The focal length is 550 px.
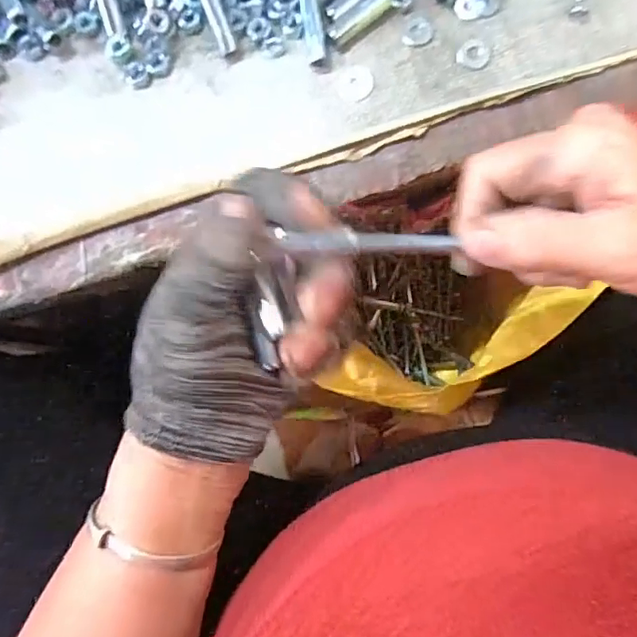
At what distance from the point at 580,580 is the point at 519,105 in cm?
24.4

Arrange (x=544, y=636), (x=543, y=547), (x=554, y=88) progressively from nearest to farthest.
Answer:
(x=544, y=636), (x=543, y=547), (x=554, y=88)

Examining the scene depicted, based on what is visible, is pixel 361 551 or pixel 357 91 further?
pixel 357 91

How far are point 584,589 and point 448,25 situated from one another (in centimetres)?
29.2

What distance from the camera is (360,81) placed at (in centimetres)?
31.1

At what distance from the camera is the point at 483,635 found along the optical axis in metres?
0.192

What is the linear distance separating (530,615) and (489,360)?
21.1 cm

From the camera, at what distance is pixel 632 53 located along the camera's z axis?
0.302m

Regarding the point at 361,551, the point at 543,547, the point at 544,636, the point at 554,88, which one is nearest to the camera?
the point at 544,636

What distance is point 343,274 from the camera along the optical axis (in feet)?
0.765

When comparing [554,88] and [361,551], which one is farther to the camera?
[554,88]

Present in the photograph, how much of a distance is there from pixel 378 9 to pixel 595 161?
0.179 meters

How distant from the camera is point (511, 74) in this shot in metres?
0.306

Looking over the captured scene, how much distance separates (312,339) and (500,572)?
11.8cm

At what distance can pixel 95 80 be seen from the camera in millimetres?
326

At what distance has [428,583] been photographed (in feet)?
0.729

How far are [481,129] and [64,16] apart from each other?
0.254m

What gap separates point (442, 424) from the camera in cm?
44.2

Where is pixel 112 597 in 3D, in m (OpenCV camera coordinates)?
(-0.093, 0.126, 0.258)

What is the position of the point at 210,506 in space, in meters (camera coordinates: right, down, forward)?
(-0.051, 0.089, 0.265)

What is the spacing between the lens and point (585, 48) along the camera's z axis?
11.94 inches

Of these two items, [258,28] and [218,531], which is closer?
[218,531]

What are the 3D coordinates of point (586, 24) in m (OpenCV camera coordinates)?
(0.155, -0.171, 0.304)
